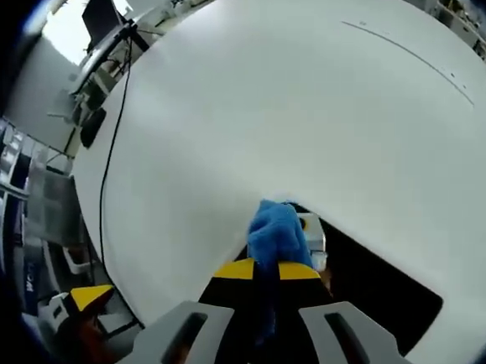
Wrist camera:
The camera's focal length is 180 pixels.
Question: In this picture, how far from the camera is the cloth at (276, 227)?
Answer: 10.2 centimeters

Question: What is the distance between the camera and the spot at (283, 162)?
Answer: 15.2 centimeters

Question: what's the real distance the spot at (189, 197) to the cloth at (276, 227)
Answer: 10.3 centimeters

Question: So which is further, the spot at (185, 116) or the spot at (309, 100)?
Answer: The spot at (185, 116)

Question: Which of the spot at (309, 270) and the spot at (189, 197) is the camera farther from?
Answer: The spot at (189, 197)

